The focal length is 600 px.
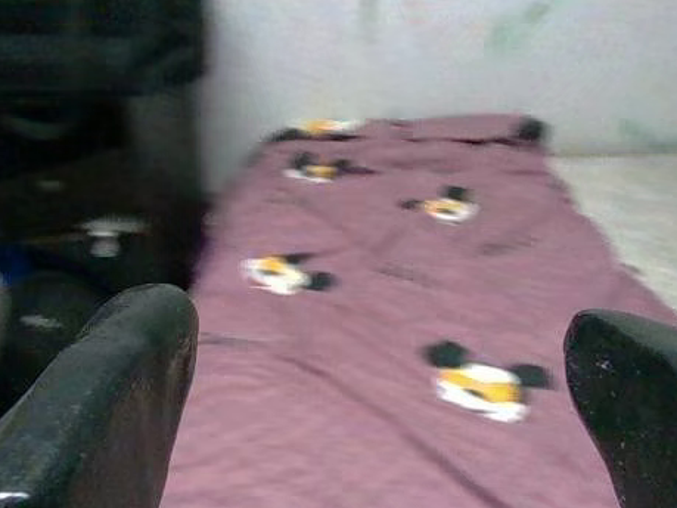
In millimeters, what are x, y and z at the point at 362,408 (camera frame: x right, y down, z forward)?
(23, 159, 612)

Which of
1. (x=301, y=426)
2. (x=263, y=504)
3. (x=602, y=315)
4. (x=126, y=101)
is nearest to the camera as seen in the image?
(x=602, y=315)

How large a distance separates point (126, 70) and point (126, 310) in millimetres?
937

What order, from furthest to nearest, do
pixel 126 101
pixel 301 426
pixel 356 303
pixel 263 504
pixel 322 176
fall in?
pixel 322 176 → pixel 126 101 → pixel 356 303 → pixel 301 426 → pixel 263 504

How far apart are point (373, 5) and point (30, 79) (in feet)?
2.20

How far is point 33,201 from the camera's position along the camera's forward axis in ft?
3.41

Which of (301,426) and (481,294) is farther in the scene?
(481,294)

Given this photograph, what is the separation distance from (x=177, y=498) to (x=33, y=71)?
27.93 inches

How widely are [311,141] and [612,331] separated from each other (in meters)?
1.21

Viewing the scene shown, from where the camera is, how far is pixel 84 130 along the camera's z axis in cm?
98.3

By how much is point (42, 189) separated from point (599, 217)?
95.8 centimetres

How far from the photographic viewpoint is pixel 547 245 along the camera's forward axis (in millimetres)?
898

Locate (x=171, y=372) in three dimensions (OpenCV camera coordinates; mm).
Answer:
(-24, 17, 87)

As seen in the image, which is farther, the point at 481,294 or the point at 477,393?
the point at 481,294

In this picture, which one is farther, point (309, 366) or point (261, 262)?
point (261, 262)

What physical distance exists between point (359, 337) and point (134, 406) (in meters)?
0.66

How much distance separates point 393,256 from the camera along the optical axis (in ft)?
2.95

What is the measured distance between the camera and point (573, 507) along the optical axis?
1.609 ft

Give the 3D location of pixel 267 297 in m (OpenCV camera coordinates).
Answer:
(-0.098, 0.060, 0.820)

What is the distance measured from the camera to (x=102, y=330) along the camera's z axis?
79mm

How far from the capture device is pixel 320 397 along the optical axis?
63.1cm

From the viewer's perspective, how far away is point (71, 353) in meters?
0.07

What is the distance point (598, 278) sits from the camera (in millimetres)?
809
